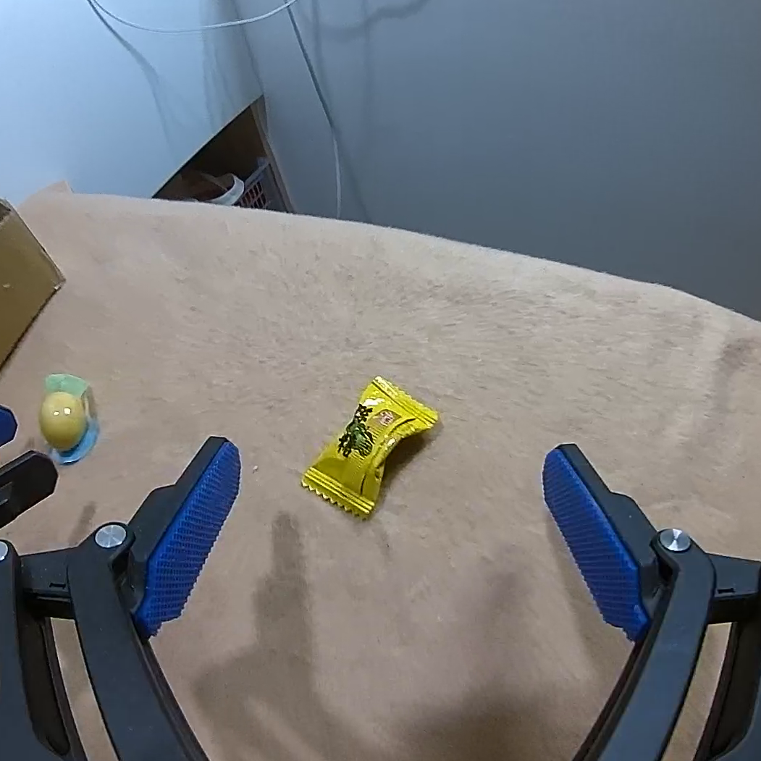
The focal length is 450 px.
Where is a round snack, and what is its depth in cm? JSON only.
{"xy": [63, 420], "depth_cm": 15.7}
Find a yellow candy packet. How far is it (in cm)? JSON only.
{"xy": [345, 476], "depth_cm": 13.9}
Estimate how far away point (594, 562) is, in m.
0.08
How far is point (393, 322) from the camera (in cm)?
17.8
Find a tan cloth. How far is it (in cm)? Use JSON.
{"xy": [421, 655], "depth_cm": 10.7}
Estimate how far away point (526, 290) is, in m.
0.18
